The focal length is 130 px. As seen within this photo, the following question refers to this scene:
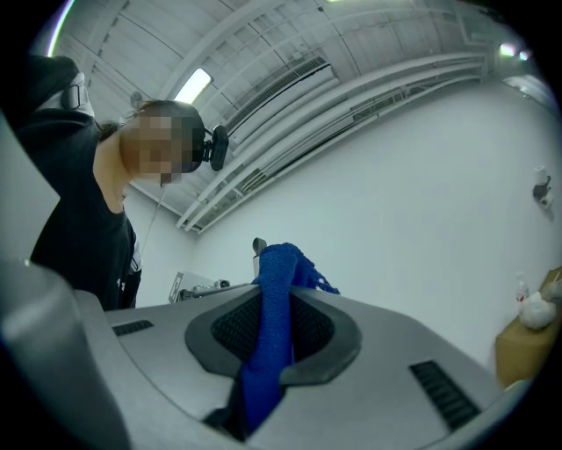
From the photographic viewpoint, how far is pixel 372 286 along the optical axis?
21.99 inches

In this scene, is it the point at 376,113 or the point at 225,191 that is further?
the point at 225,191

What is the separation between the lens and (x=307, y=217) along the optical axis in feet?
3.527

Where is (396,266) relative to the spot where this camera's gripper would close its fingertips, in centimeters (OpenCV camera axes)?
(61.2, 17.8, 42.1)

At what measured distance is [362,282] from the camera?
604 millimetres

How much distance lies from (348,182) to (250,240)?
1088 millimetres

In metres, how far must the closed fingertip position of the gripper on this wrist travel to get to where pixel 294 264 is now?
0.027

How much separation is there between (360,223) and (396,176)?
46.7 centimetres

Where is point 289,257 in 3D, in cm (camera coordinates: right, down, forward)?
(0.9, 2.9, 10.8)

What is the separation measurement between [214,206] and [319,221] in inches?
79.17

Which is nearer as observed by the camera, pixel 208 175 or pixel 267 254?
pixel 267 254

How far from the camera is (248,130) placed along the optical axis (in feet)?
4.294

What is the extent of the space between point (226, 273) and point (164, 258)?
144.0cm

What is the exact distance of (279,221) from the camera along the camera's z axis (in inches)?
49.88

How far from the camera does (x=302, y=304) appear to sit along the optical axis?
0.266 feet

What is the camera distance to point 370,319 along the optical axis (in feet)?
0.176

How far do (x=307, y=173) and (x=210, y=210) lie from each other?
6.250 feet

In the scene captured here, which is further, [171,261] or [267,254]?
[171,261]

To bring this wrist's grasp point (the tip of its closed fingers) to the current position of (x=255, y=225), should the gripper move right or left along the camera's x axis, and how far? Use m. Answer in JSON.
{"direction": "left", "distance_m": 0.242}

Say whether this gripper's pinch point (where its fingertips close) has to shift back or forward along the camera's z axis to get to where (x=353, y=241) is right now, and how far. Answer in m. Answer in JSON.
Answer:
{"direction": "forward", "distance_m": 0.644}

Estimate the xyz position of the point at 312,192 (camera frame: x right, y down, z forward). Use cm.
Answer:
(31.2, -26.5, 118.7)

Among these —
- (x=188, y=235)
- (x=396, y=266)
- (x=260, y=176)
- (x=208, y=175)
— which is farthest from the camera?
(x=188, y=235)

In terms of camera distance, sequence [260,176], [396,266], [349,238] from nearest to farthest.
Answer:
1. [396,266]
2. [349,238]
3. [260,176]

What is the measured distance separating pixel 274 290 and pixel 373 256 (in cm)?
76.8

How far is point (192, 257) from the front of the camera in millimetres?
2254

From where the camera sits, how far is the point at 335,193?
101.3 cm

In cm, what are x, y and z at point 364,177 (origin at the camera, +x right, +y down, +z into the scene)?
(68.1, -35.1, 90.9)
